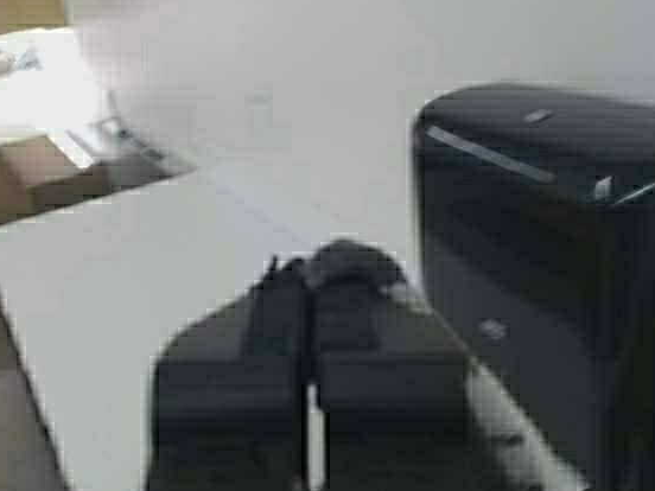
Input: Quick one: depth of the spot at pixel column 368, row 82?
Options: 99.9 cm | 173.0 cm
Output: 99.9 cm
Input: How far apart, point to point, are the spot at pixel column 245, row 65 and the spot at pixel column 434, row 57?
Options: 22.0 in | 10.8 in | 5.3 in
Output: 22.0 in
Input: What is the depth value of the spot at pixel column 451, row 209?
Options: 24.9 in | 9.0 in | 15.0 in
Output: 24.9 in
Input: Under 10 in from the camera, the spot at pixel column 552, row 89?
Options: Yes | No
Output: No
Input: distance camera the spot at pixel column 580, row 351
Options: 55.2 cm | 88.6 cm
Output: 55.2 cm
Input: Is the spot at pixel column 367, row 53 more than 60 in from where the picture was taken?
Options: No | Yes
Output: No
